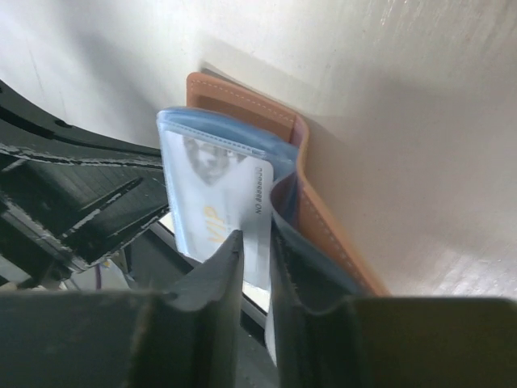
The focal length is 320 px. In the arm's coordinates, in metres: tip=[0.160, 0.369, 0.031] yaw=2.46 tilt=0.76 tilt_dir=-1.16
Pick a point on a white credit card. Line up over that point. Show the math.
White credit card: at (220, 187)
Spot straight below the gripper: (261, 231)
Gap right in the picture ≈ -0.021 m
Gap up in the picture ≈ 0.019 m
Picture right, in the arm's axes = (cos(yaw), sin(yaw)) = (cos(2.46), sin(2.46)) = (-0.777, 0.630)
Picture up, in the arm's axes = (-sin(yaw), cos(yaw)) = (-0.630, -0.777)
Move = gap right × picture right + gap up × picture up = -0.021 × (-0.777, 0.630) + 0.019 × (-0.630, -0.777) = (0.004, -0.028) m
Target = tip + move = (0.160, 0.369) + (0.004, -0.028) = (0.164, 0.341) m
Distance to move = √(0.004² + (-0.028)²) = 0.028 m
Already lined up (within 0.02 m)? 0.028 ≥ 0.02, so no
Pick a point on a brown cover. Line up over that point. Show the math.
Brown cover: at (211, 93)
Spot straight below the gripper: (261, 231)
Gap right in the picture ≈ -0.039 m
Gap up in the picture ≈ 0.057 m
Picture right, in the arm's axes = (cos(yaw), sin(yaw)) = (cos(2.46), sin(2.46)) = (-0.777, 0.630)
Picture up, in the arm's axes = (-sin(yaw), cos(yaw)) = (-0.630, -0.777)
Move = gap right × picture right + gap up × picture up = -0.039 × (-0.777, 0.630) + 0.057 × (-0.630, -0.777) = (-0.006, -0.069) m
Target = tip + move = (0.160, 0.369) + (-0.006, -0.069) = (0.154, 0.300) m
Distance to move = √((-0.006)² + (-0.069)²) = 0.069 m
Already lined up (within 0.02 m)? 0.069 ≥ 0.02, so no
